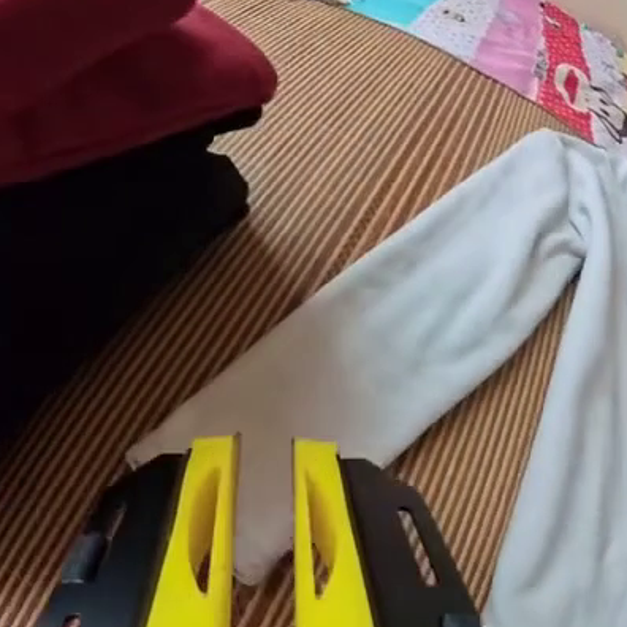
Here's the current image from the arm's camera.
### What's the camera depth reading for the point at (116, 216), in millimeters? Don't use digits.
two hundred fifty-three millimetres

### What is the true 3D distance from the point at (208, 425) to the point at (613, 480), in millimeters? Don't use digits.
three hundred thirty-nine millimetres

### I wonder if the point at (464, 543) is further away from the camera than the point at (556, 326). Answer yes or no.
no

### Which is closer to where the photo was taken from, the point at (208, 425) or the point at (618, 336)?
the point at (208, 425)

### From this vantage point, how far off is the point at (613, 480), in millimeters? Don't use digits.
three hundred twenty-one millimetres

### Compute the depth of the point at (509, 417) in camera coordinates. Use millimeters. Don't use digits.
three hundred twenty-nine millimetres

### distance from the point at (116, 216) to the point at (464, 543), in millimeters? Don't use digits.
three hundred nine millimetres

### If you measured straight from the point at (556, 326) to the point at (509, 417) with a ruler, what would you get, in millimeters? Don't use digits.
one hundred twenty-one millimetres

